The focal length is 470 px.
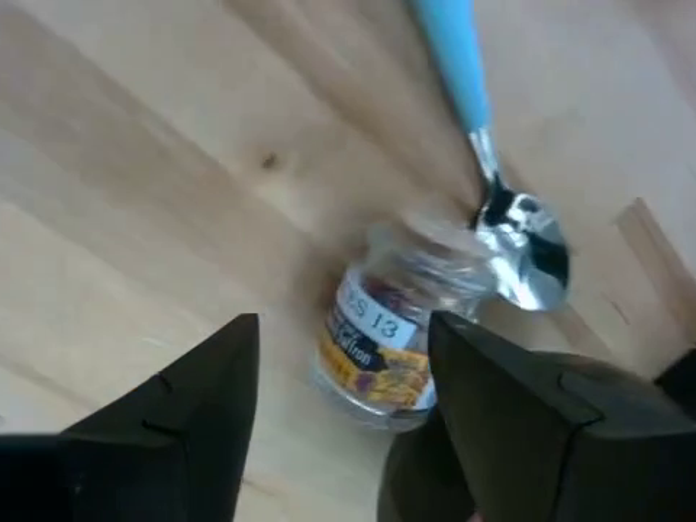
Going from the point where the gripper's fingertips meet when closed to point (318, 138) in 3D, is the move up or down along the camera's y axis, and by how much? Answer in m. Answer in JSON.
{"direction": "up", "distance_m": 0.054}

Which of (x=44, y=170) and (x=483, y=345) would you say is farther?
(x=44, y=170)

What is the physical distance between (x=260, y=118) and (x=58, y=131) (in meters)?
0.053

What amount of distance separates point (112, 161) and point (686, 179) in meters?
0.203

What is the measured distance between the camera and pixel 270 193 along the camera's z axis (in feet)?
0.465

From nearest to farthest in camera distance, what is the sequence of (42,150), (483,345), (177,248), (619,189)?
(483,345) < (42,150) < (177,248) < (619,189)

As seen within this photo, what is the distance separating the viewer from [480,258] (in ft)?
0.481

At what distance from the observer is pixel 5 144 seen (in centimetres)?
11.4

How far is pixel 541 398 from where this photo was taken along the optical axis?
0.068m

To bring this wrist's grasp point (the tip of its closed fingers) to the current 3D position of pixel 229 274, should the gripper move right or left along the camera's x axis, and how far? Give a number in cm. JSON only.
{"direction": "left", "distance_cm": 4.0}

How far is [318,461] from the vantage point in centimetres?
20.5

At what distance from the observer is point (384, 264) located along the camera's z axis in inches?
5.39

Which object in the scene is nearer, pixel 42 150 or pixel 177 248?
pixel 42 150

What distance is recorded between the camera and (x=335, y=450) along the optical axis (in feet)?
0.671

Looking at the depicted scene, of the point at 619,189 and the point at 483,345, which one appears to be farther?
the point at 619,189

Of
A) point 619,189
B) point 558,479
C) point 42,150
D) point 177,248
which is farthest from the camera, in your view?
point 619,189

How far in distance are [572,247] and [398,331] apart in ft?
0.318

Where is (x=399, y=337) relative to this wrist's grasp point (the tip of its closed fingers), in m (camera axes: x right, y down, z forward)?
(0.012, 0.002, 0.017)

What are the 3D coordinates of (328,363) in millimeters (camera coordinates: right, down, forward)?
(-6, 30, 138)

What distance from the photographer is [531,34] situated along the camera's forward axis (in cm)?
14.3

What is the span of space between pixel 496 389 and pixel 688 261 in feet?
0.588

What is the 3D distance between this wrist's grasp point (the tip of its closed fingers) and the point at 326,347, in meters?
0.031

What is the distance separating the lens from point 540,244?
167 mm

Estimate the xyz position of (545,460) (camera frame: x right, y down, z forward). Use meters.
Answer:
(0.027, 0.027, 0.066)

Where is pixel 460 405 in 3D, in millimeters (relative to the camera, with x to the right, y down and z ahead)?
(21, 27, 91)

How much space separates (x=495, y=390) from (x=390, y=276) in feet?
0.194

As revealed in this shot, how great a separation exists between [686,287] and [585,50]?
127 mm
